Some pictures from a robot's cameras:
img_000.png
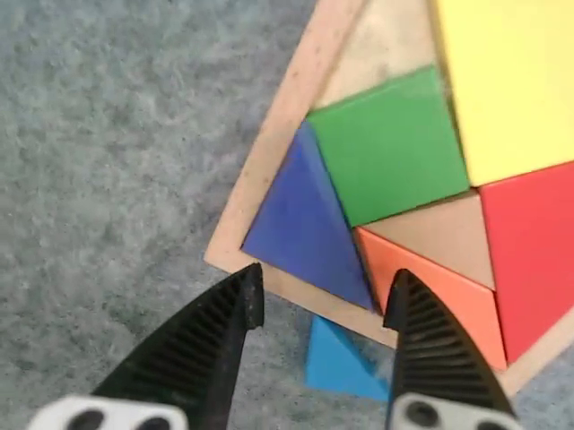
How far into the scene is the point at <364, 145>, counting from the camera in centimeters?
11.7 cm.
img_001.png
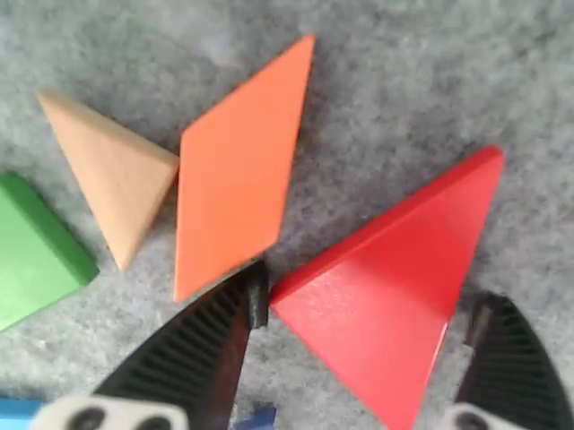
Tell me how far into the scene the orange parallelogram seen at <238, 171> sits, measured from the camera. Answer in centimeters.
10.2 cm.
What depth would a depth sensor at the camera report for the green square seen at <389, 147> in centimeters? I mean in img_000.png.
11.7 cm.
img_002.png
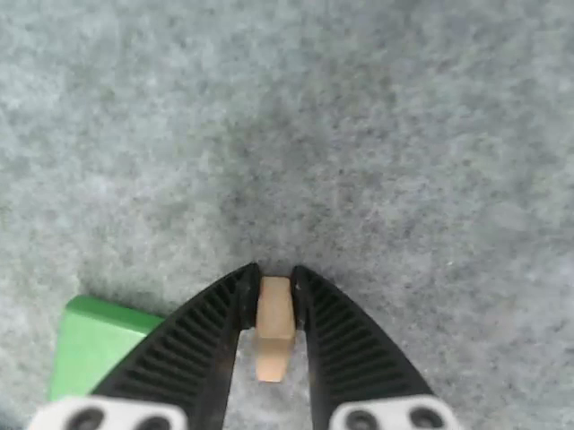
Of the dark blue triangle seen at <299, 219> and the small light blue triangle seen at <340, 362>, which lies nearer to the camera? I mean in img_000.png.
The dark blue triangle.
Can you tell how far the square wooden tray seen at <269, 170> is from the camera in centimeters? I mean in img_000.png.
12.4 cm.
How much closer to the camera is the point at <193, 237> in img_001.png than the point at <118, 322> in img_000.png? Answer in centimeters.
5.7 cm.
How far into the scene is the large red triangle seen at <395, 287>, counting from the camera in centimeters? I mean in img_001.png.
11.5 cm.
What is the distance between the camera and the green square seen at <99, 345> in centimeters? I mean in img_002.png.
12.4 cm.
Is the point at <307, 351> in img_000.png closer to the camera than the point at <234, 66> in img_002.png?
No.
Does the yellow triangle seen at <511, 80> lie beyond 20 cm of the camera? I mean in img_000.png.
No.
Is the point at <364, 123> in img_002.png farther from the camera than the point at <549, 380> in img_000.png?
No.
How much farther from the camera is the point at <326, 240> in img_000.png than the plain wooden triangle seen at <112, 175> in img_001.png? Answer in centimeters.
3.1 cm.
